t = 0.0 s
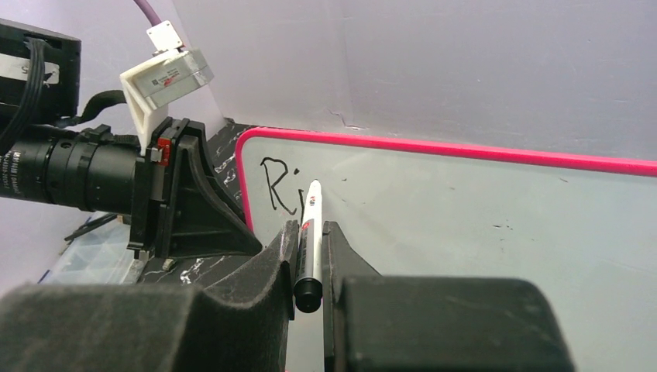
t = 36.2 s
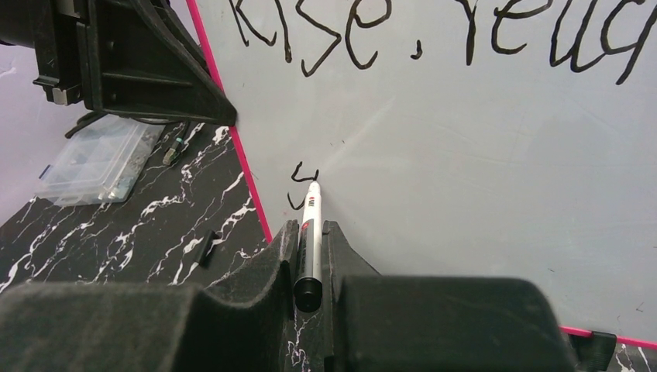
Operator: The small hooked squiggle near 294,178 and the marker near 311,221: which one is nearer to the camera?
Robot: marker
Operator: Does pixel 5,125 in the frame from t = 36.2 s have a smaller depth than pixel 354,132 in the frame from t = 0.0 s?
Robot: Yes.
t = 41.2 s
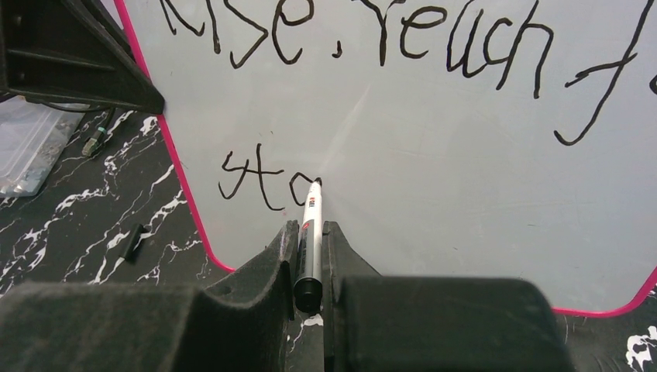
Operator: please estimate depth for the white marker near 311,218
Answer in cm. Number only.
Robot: 16.5
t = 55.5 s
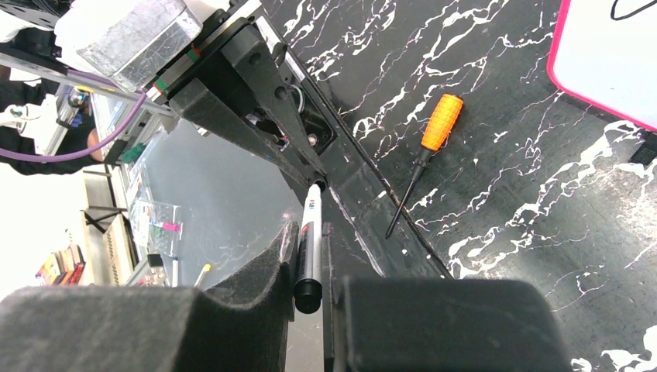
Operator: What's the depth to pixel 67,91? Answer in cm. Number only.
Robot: 111.8
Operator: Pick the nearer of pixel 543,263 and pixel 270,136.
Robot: pixel 270,136
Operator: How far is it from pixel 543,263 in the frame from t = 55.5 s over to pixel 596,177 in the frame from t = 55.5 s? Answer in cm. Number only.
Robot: 9.2
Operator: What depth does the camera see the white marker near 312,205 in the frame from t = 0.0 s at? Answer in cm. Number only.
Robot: 17.9
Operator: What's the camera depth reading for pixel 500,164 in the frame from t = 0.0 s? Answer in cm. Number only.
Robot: 19.3
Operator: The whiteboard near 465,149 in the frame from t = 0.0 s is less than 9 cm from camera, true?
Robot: No.
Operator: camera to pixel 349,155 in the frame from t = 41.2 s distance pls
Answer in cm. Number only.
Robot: 22.2
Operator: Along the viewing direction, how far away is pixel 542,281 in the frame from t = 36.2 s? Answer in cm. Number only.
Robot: 21.9
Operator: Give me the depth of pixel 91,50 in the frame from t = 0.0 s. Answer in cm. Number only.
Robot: 62.3
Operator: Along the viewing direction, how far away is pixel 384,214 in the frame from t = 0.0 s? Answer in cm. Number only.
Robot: 23.9
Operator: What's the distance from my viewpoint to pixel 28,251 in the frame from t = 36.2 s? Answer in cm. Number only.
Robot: 46.8
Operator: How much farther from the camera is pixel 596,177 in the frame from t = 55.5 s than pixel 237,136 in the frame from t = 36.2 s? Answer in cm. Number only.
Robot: 6.2
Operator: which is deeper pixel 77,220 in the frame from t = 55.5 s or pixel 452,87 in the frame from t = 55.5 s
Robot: pixel 77,220 in the frame from t = 55.5 s
